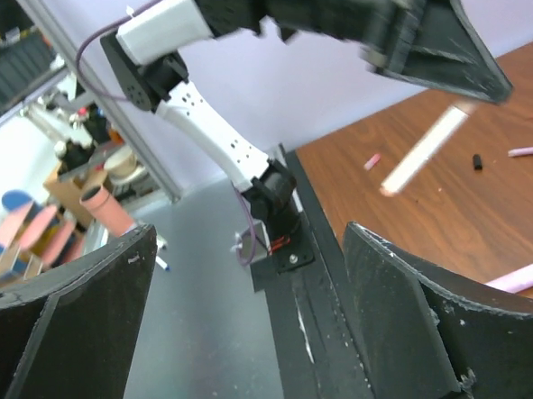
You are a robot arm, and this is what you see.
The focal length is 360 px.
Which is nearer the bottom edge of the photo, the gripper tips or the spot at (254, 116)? The gripper tips.
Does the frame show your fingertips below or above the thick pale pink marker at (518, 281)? Above.
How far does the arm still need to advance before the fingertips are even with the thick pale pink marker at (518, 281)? Approximately 10.7 centimetres.
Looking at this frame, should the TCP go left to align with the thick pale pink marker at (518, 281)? Nope.
